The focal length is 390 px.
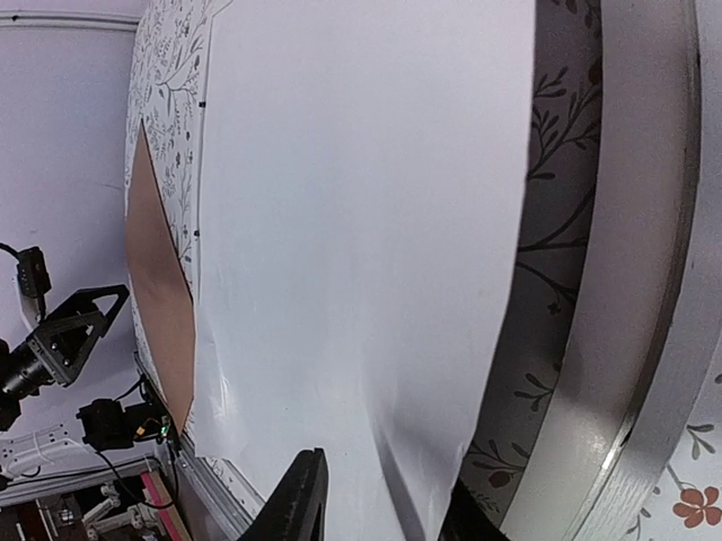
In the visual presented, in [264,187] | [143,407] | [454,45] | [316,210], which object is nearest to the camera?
[454,45]

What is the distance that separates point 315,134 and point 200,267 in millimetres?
199

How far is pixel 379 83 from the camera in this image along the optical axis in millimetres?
153

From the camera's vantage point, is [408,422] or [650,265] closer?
[650,265]

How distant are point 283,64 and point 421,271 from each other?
152mm

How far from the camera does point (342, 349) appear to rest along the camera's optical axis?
0.189 metres

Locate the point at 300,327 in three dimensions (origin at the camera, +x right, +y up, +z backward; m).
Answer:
(-0.036, -0.034, -0.216)

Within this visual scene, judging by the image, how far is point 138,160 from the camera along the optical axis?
530mm

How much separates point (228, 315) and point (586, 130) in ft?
0.886

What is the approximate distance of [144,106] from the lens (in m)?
0.489

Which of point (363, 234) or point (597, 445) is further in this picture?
point (363, 234)

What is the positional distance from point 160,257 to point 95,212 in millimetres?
366

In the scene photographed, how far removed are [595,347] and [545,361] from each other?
1.9 cm

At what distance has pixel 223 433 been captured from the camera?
1.109 feet

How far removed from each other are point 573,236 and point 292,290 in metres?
0.155

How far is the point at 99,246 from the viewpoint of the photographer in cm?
66.8

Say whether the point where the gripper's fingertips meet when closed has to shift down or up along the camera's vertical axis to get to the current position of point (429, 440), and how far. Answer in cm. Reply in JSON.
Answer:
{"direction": "down", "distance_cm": 2.0}

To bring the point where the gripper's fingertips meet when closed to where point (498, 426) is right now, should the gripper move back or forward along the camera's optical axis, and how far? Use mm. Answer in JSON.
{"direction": "forward", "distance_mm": 38}

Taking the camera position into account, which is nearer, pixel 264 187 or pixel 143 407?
pixel 264 187

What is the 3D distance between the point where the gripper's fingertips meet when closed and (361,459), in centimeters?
10.5

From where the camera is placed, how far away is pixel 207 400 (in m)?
0.353

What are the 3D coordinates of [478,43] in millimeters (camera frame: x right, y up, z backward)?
(41, 80, -116)

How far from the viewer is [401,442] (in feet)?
0.534

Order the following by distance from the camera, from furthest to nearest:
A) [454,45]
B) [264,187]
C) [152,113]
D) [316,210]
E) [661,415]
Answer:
[152,113]
[264,187]
[316,210]
[454,45]
[661,415]

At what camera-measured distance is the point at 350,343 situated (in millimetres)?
183

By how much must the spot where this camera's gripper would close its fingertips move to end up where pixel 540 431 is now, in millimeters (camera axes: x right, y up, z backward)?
(61, -5, -24)

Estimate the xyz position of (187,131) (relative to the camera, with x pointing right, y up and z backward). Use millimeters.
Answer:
(-173, 135, -337)
